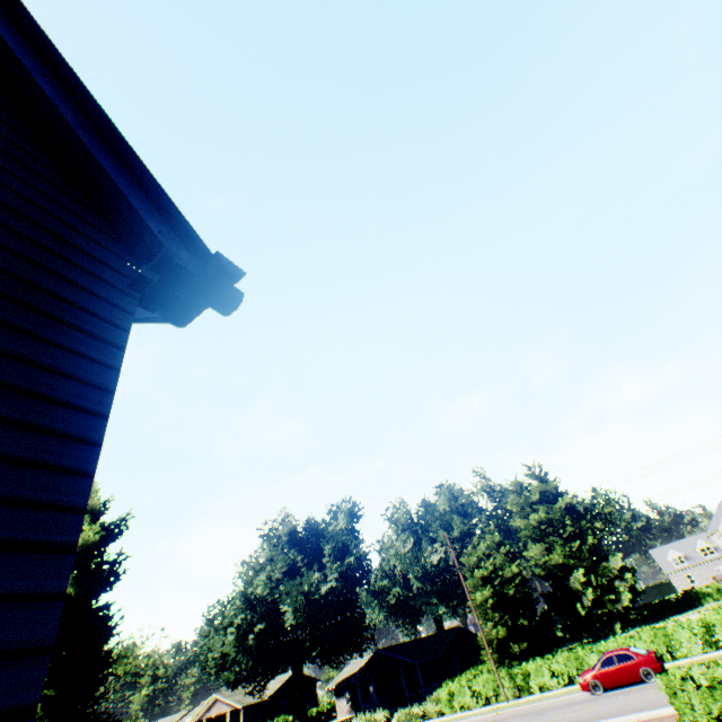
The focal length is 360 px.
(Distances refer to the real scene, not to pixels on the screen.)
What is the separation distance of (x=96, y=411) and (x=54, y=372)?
0.88 feet

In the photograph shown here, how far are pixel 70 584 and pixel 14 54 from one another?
936 inches

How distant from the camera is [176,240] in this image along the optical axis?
2617 millimetres

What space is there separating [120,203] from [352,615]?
48.2 meters

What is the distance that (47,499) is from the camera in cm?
154

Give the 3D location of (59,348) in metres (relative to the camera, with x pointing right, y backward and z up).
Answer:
(-1.61, -1.92, 0.07)

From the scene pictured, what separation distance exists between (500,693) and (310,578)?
21041 mm

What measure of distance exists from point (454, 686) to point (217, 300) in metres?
38.4

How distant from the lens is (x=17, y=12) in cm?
237

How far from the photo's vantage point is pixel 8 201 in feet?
7.02

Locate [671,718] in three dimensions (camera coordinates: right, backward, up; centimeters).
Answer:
(1094, -1270, -1256)

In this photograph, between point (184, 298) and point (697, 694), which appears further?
point (697, 694)

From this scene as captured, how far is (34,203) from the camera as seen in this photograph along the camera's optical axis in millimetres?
2281

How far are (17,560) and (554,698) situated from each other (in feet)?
110

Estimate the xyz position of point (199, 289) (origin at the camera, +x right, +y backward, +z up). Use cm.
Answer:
(-120, -268, 53)

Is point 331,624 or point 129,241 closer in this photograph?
point 129,241

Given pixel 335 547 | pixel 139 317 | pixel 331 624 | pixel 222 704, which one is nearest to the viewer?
pixel 139 317

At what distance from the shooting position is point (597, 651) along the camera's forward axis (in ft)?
83.6

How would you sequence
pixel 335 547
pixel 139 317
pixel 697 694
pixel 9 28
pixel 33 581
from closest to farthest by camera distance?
1. pixel 33 581
2. pixel 9 28
3. pixel 139 317
4. pixel 697 694
5. pixel 335 547

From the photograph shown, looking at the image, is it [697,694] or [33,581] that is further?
[697,694]

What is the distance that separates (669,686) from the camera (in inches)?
504

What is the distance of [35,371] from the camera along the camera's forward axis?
176cm

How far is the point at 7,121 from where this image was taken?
246 cm
